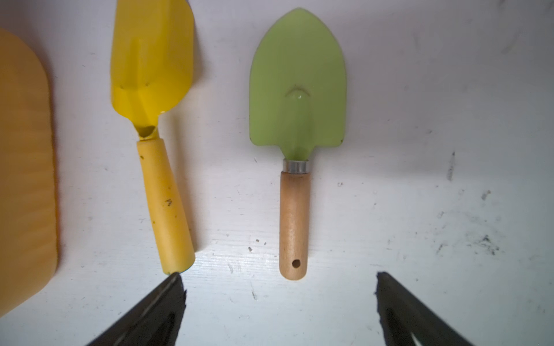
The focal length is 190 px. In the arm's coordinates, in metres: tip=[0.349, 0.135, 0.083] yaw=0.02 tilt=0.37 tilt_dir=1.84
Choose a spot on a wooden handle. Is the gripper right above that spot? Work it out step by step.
Wooden handle: pixel (295, 219)
Where the gripper would land: (284, 237)
Gap right in the image ≈ 0.007 m
Gap up in the image ≈ 0.014 m
Image right, in the arm's axes = (cos(yaw), sin(yaw)) = (cos(0.02), sin(0.02)) = (1.000, 0.020)
Image up, in the arm's axes = (-sin(yaw), cos(yaw)) = (-0.020, 1.000)
Move = gap right × image right + gap up × image up = 0.007 × (1.000, 0.020) + 0.014 × (-0.020, 1.000) = (0.007, 0.014) m
New position = tip + move = (0.349, 0.135) + (0.007, 0.014) = (0.356, 0.149) m
Length of the move = √(0.007² + 0.014²) = 0.016 m
Lined up (within 0.02 m)? 0.016 < 0.02, so yes
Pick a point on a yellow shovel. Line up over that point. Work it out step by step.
Yellow shovel: pixel (152, 59)
Where the gripper would land: (284, 237)
Gap right in the image ≈ -0.088 m
Gap up in the image ≈ 0.114 m
Image right, in the arm's axes = (cos(yaw), sin(yaw)) = (cos(0.02), sin(0.02)) = (1.000, 0.020)
Image up, in the arm's axes = (-sin(yaw), cos(yaw)) = (-0.020, 1.000)
Move = gap right × image right + gap up × image up = -0.088 × (1.000, 0.020) + 0.114 × (-0.020, 1.000) = (-0.090, 0.112) m
New position = tip + move = (0.349, 0.135) + (-0.090, 0.112) = (0.259, 0.247) m
Length of the move = √((-0.090)² + 0.112²) = 0.144 m
Lined up before the move (within 0.02 m)? 0.144 ≥ 0.02, so no
